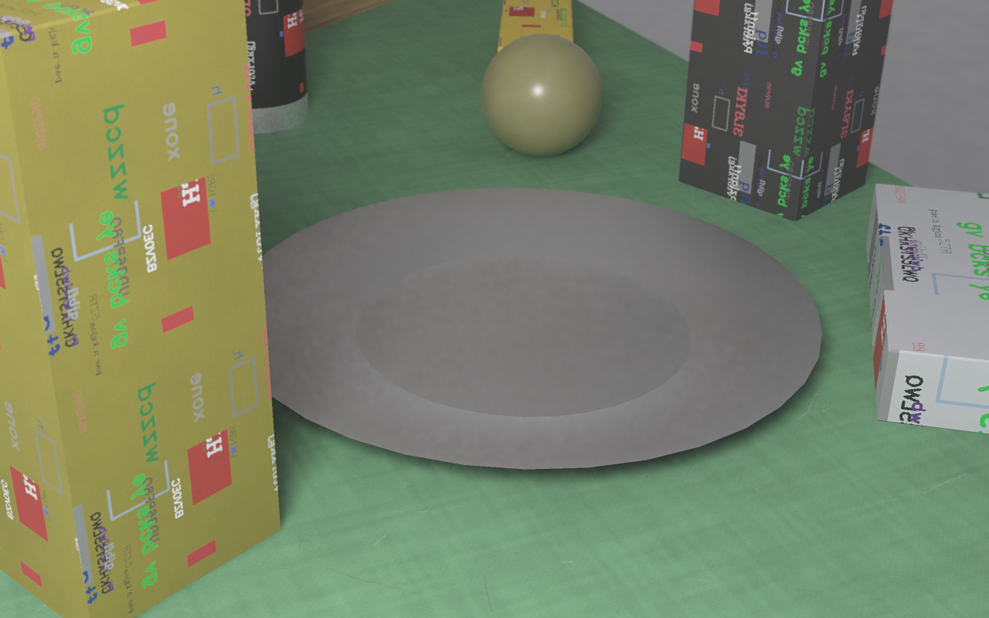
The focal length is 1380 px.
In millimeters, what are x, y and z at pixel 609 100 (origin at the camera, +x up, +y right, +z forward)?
(130, 71, 855)

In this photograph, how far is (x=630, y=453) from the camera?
18.98 inches

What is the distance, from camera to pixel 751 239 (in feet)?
2.23

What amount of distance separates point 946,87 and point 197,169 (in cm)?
293.1

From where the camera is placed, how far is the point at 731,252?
0.63 m

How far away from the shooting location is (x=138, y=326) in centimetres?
38.8

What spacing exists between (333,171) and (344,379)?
0.24 metres

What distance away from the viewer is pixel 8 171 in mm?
347

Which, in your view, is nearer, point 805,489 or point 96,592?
point 96,592

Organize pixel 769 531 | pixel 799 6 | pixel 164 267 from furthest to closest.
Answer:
1. pixel 799 6
2. pixel 769 531
3. pixel 164 267

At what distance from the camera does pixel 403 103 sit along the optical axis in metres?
0.84

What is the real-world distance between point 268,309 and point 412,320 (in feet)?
0.20

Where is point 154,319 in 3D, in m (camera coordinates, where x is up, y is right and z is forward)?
(-0.003, -0.097, 0.392)

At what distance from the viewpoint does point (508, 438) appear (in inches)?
19.54

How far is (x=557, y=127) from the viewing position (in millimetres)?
736

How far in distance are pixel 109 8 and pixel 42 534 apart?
0.529 ft

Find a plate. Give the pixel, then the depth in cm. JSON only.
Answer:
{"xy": [532, 328], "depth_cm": 58.5}

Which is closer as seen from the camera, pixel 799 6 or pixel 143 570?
pixel 143 570
